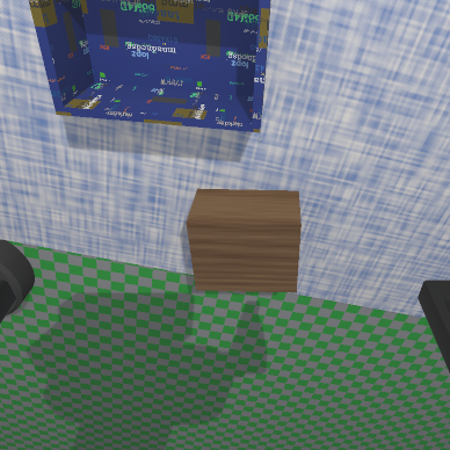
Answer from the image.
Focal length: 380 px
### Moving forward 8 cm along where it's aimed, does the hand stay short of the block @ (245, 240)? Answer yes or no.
yes

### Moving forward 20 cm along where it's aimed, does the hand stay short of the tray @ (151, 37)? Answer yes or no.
no

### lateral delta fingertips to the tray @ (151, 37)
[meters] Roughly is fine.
left 0.05 m

